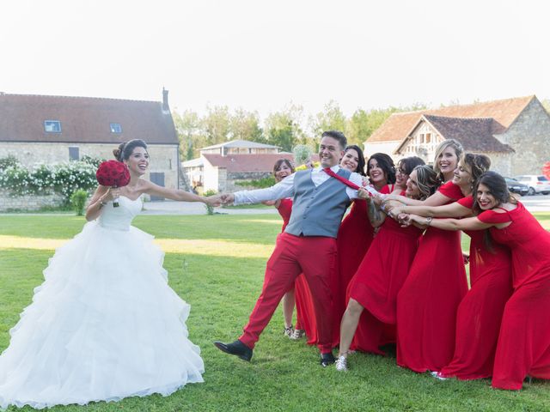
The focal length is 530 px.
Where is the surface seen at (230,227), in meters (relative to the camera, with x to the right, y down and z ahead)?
(-1.75, 0.83, 21.09)

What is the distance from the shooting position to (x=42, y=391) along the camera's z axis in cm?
445

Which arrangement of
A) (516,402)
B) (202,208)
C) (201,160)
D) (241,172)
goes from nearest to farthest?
(516,402) < (202,208) < (241,172) < (201,160)

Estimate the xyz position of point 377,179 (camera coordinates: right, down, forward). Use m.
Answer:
(1.15, -0.29, 5.98)

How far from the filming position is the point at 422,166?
5535 millimetres

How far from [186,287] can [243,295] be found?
1.19 meters

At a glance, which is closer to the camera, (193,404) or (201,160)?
(193,404)

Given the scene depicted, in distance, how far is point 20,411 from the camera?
4270 mm

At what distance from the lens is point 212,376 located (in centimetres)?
516

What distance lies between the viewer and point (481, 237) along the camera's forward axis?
5.00 m

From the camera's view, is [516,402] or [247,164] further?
[247,164]

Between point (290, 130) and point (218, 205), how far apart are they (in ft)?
218

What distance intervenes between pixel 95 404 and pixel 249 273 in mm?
6405

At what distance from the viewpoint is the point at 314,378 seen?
5.11 meters

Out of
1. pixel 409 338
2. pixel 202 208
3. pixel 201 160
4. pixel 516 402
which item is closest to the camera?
pixel 516 402

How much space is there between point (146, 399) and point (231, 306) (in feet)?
11.3

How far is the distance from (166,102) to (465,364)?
49.8 meters

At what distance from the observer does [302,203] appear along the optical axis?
217 inches

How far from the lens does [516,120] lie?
5319cm

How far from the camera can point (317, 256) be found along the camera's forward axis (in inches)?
212

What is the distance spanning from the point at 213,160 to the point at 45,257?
139ft

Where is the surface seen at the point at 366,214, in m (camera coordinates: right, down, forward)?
(1.00, 0.09, 5.84)

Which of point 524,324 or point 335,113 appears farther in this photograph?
point 335,113
